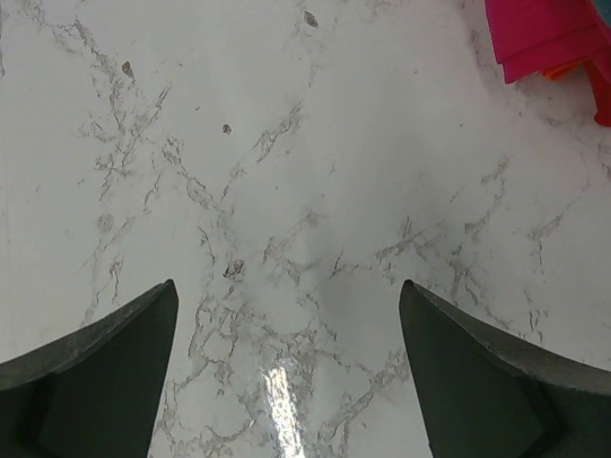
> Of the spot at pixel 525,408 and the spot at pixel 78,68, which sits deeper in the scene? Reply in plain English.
The spot at pixel 78,68 is more distant.
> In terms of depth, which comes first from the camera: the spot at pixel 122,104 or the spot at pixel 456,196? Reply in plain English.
The spot at pixel 456,196, it seems.
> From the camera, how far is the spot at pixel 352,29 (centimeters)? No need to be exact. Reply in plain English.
Looks like 25 cm.
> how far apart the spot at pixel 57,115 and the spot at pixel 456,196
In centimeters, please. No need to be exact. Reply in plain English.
Approximately 27 cm.
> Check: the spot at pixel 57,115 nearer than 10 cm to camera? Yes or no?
no
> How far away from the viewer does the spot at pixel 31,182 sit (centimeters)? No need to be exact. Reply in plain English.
Maybe 30 cm.
